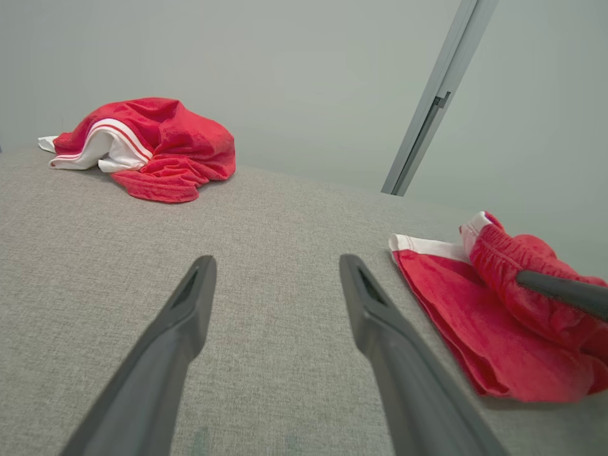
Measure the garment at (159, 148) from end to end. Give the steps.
Physical size ≈ 20.2 cm
Edges: (61, 134), (234, 160)
Apparent size = √((234 - 61)² + (160 - 134)²) = 175 px
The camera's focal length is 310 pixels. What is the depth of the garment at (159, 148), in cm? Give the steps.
Distance = focal length × physical size / apparent size = 310 × 20.2 / 175 = 35.8 cm
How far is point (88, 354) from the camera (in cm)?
17.7
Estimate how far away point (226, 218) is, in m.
0.310
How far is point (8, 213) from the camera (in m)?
0.262
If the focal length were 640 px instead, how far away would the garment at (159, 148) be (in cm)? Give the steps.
Distance = focal length × physical size / apparent size = 640 × 20.2 / 175 = 73.9 cm
